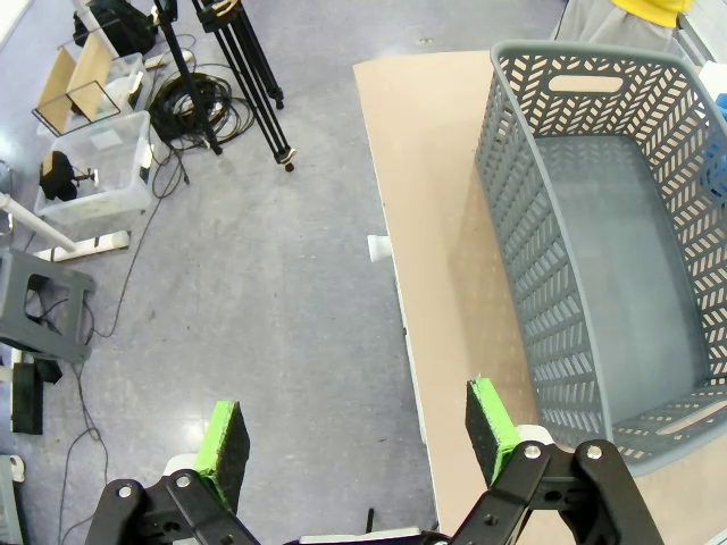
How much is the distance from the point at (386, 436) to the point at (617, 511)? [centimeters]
A straight line from the point at (386, 436) to the point at (617, 511) would be 112.4 cm long.
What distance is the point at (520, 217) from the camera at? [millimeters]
The point at (520, 217) sits 276 mm from the camera.
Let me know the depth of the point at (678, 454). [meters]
From the lens, the point at (678, 454) is about 0.169 m away.
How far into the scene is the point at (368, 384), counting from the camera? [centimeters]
From the viewpoint of this photo, the point at (368, 384) is 116.3 cm away.
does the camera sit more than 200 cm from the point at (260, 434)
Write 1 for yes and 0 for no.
0
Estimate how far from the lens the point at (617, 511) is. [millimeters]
The range from the camera to the point at (617, 511) is 68 mm.
